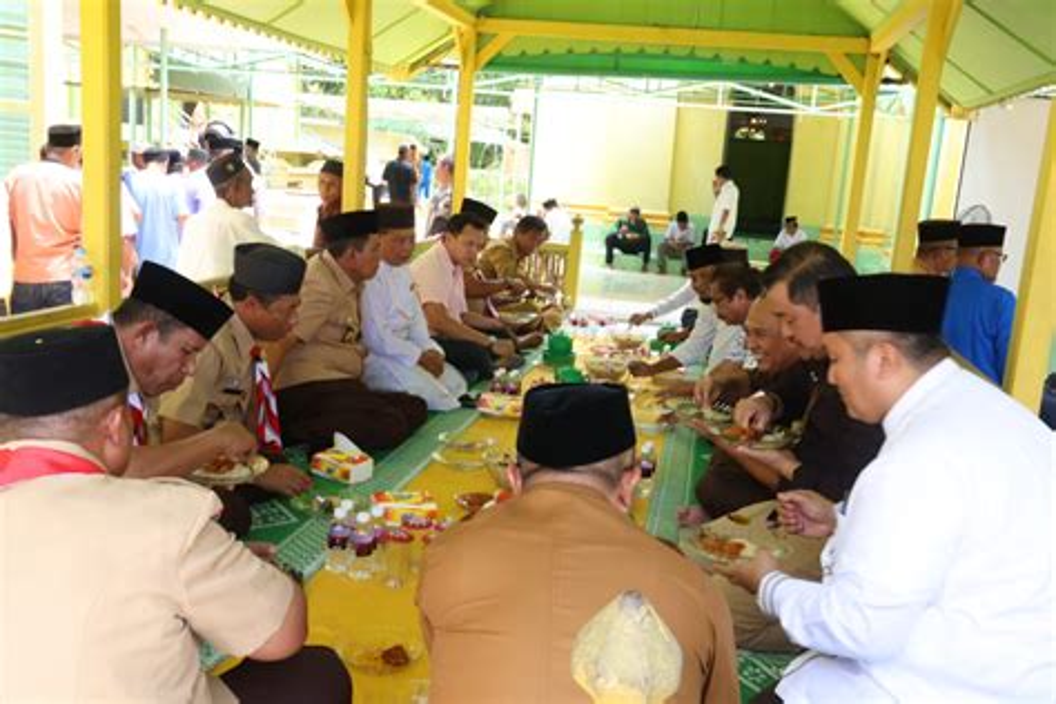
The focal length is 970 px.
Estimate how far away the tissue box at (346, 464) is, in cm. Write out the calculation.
Edges: (311, 463), (373, 471)
Physical size ≈ 29.0 cm
Size in pixels = √((373 − 311)² + (471 − 463)²) = 63 px
Depth = focal length × physical size ÷ size in pixels = 970 × 29.0 ÷ 63 = 446.5 cm
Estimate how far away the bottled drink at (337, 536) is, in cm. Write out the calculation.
Edges: (341, 508), (337, 571)
Physical size ≈ 22.4 cm
Size in pixels = √((341 − 337)² + (571 − 508)²) = 63 px
Depth = focal length × physical size ÷ size in pixels = 970 × 22.4 ÷ 63 = 344.9 cm
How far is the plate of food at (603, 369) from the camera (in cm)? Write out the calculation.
Edges: (584, 367), (627, 370)
Physical size ≈ 27.9 cm
Size in pixels = √((627 − 584)² + (370 − 367)²) = 43 px
Depth = focal length × physical size ÷ size in pixels = 970 × 27.9 ÷ 43 = 629.4 cm
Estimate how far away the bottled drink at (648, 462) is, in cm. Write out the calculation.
Edges: (648, 440), (648, 478)
Physical size ≈ 17.6 cm
Size in pixels = 478 − 440 = 38 px
Depth = focal length × physical size ÷ size in pixels = 970 × 17.6 ÷ 38 = 449.3 cm
